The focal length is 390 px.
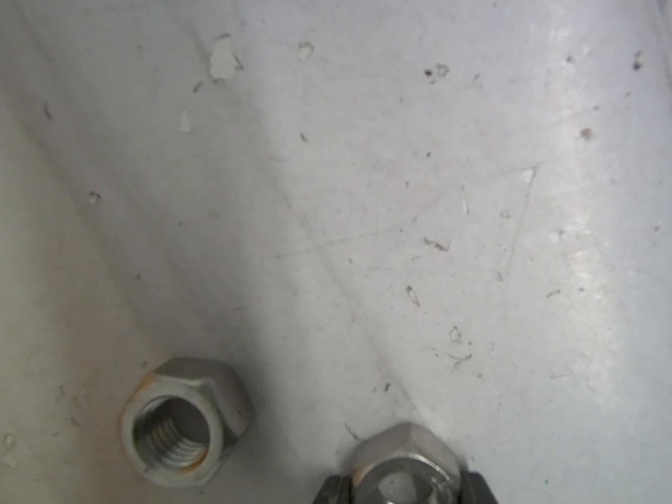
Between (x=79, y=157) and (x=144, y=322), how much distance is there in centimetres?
3.7

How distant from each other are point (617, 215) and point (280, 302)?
0.258 ft

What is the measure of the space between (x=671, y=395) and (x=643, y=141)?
2.22 inches

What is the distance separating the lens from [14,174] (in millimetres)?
97

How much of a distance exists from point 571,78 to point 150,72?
91mm

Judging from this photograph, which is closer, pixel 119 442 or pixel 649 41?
pixel 649 41

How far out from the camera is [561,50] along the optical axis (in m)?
0.08

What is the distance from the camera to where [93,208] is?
0.10 meters

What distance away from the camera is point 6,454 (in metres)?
0.10

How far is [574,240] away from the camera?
8.2 cm

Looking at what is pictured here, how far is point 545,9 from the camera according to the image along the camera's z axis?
80 millimetres

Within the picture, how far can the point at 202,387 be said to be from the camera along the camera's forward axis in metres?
0.09

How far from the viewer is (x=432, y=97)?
0.276 ft

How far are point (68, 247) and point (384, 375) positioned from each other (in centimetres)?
7.7

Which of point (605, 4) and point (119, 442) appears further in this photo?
point (119, 442)

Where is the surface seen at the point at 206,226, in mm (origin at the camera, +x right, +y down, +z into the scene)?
(-28, -5, 93)

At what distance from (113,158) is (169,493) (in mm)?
75

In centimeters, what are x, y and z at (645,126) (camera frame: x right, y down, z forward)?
(6.8, -2.6, 7.9)

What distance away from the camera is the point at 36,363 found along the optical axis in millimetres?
101

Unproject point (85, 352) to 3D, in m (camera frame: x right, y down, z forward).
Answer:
(-0.057, 0.022, 0.099)
